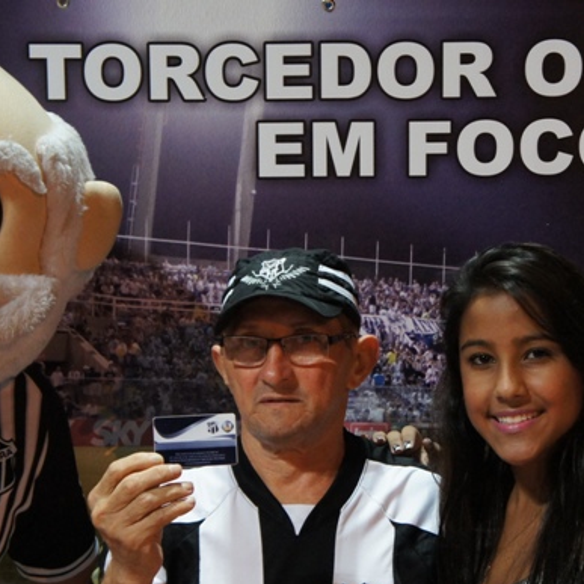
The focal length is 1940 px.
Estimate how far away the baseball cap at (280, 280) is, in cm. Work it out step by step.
Endpoints: (221, 299), (359, 289)
Physical size ≈ 15.7 cm
Size in the image = √((359 - 221)² + (299 - 289)²) = 138 px
Distance = focal length × physical size / size in the image = 1940 × 15.7 / 138 = 220.7 cm
